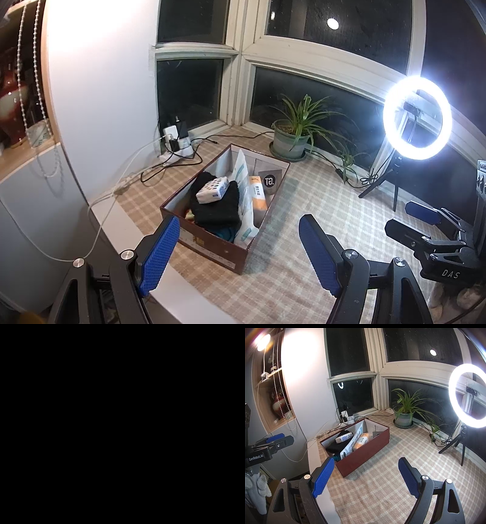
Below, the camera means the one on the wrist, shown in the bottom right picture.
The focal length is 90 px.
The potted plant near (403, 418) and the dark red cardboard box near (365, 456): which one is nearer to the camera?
the dark red cardboard box

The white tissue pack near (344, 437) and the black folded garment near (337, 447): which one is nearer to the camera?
the black folded garment

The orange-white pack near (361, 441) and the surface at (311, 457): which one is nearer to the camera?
the orange-white pack near (361, 441)

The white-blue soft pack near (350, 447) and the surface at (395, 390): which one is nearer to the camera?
the white-blue soft pack near (350, 447)

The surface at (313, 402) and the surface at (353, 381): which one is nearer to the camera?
the surface at (313, 402)

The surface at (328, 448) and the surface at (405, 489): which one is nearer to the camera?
the surface at (405, 489)

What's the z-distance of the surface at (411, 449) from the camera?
43.7 cm

